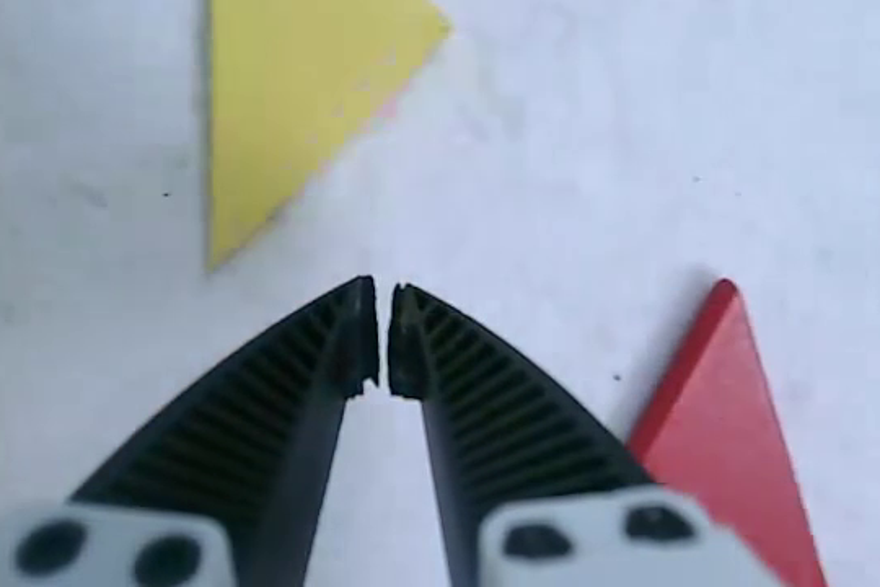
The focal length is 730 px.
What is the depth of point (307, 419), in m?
0.10
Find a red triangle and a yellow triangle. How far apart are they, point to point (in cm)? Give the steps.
Red triangle: at (730, 431), depth: about 15.0 cm
Yellow triangle: at (290, 33), depth: about 14.1 cm
Gap across the image: about 11.8 cm
Depth gap = 15.0 - 14.1 = 0.9 cm
Distance = sqrt(gap across the image^2 + depth gap^2) = sqrt(11.8^2 + 0.9^2) = 11.8 cm
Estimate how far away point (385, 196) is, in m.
0.15
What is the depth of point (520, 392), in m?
0.10
